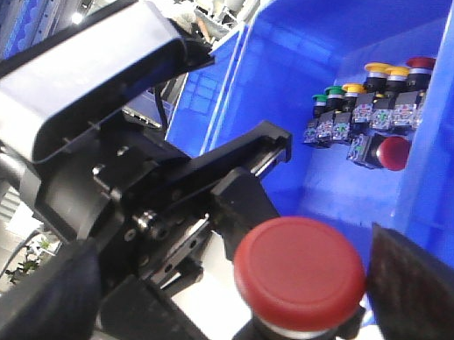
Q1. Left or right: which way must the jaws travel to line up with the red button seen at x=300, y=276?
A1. Right, no doubt.

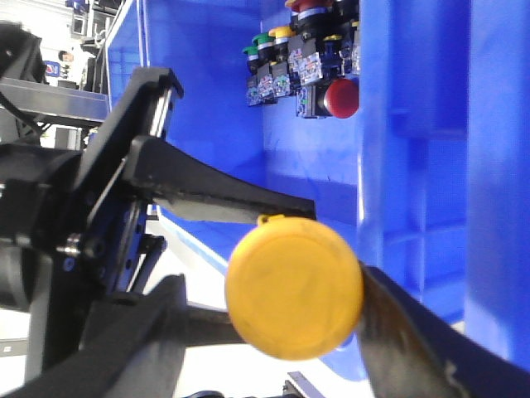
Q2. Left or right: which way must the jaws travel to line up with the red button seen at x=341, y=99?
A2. Right, no doubt.

